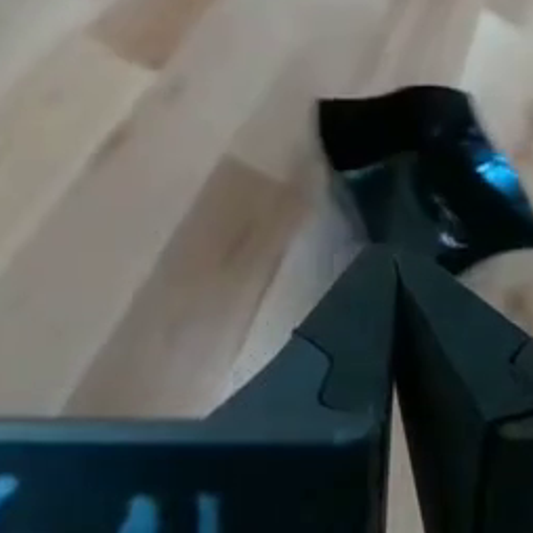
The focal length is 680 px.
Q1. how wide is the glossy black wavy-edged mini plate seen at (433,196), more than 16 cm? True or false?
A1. False.

